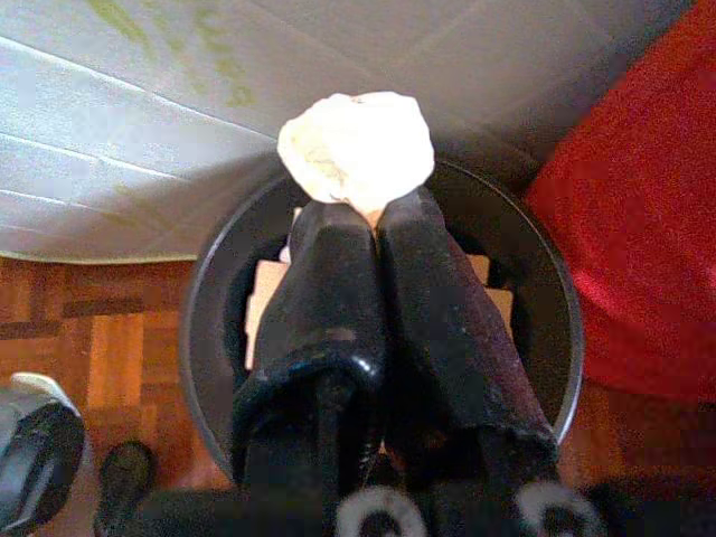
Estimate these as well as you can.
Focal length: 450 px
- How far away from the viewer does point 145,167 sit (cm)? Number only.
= 35
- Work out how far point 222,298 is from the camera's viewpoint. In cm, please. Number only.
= 37
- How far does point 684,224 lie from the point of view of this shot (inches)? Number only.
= 8
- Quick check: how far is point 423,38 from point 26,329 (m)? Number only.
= 0.65
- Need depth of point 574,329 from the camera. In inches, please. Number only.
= 12
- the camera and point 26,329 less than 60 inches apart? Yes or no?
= Yes
